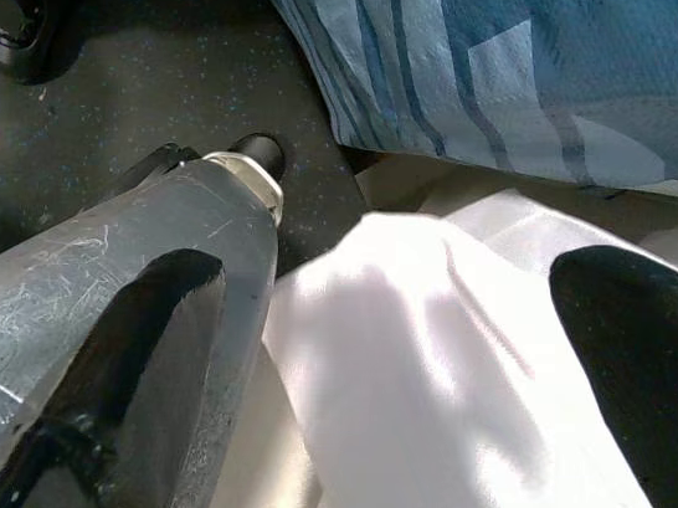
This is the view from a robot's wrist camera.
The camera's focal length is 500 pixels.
I need to know: is point <73, 380> nearer the camera than point <633, 384> is?
(A) No
(B) Yes
Answer:
(B)
I want to know how far point <658, 183> is from point <636, 415>.
(A) 10 cm
(B) 18 cm
Answer:
(B)
Along the viewing direction, how far away is point <457, 138>?
(A) 9 cm
(B) 16 cm
(C) 30 cm
Answer:
(C)
What's the camera depth reading for point <20, 209>?
(A) 59 cm
(B) 8 cm
(C) 16 cm
(D) 31 cm
Answer:
(A)
Next: depth of point <658, 183> minus depth of point <636, 415>.
(A) 15 cm
(B) 86 cm
(C) 48 cm
(D) 26 cm
Answer:
(A)
